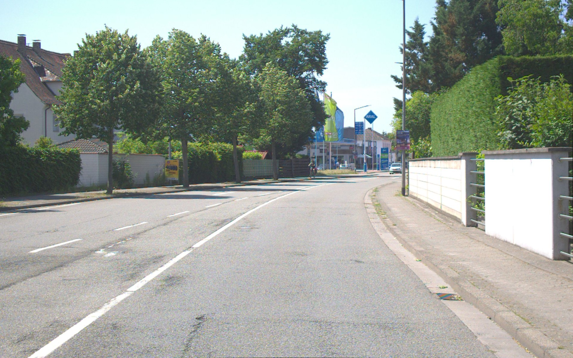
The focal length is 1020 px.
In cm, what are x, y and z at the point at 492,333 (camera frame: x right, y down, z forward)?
(188, 142, 923)

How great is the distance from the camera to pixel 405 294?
38.6ft

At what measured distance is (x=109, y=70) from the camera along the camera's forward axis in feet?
143

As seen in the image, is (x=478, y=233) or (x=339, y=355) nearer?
(x=339, y=355)

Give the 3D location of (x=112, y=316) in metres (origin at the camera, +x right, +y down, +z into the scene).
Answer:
(-1.68, 1.37, 10.01)

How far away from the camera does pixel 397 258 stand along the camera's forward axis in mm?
16097

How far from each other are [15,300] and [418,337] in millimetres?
4630

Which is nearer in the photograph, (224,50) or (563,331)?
(563,331)

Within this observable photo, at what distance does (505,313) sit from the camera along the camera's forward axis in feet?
32.4

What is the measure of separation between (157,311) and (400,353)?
10.2ft

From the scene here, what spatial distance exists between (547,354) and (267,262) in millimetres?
7815

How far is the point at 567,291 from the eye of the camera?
37.6 feet

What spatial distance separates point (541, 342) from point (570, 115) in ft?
25.9

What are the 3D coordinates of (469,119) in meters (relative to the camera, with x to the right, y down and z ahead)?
(5.24, -1.58, 29.06)

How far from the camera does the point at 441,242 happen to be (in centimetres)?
1867

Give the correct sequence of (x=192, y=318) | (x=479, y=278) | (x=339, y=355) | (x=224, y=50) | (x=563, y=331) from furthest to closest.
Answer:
(x=224, y=50) → (x=479, y=278) → (x=192, y=318) → (x=563, y=331) → (x=339, y=355)

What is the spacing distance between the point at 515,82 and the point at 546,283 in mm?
11047

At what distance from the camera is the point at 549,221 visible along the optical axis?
49.5 feet

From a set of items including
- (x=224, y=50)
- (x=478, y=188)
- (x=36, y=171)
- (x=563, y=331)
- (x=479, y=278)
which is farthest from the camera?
(x=224, y=50)

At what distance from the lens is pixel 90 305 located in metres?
10.8

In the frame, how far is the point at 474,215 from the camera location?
883 inches

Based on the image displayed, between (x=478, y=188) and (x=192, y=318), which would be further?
(x=478, y=188)

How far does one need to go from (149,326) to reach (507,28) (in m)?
56.4
